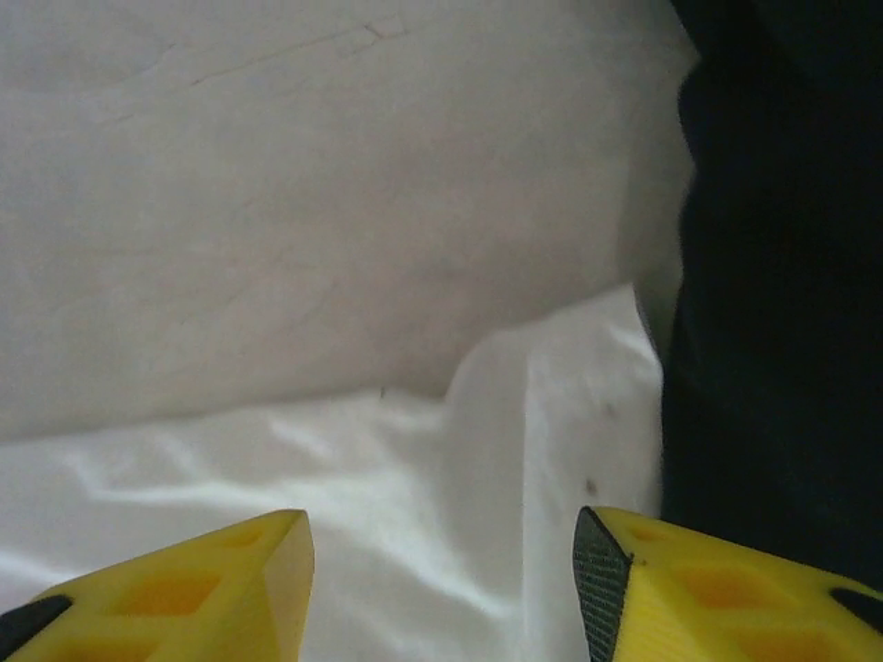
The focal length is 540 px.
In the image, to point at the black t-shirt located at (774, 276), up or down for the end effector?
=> up
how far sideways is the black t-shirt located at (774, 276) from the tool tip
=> right by 58 mm
